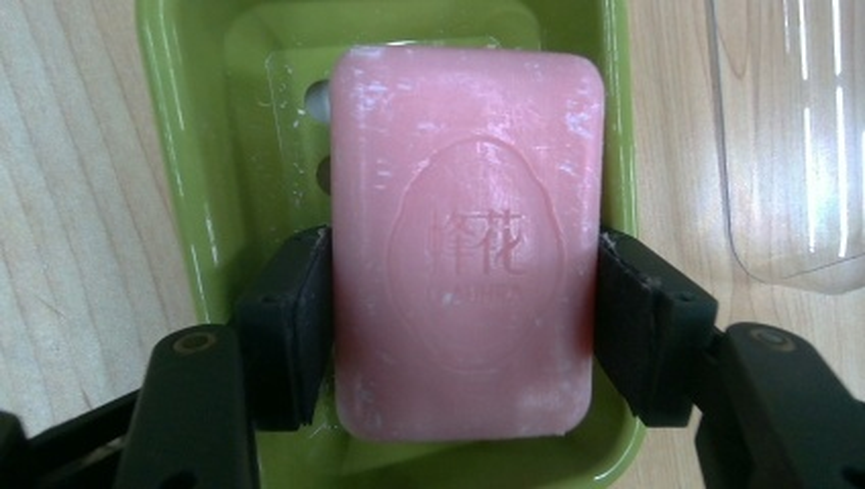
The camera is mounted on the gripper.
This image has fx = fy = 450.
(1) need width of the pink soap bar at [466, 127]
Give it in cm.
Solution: 4.3
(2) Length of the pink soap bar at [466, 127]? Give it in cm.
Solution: 6.4
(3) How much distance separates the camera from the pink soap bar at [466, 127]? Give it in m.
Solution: 0.067
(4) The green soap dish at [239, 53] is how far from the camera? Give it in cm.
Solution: 8.9
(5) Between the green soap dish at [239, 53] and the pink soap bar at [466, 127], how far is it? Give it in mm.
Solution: 53
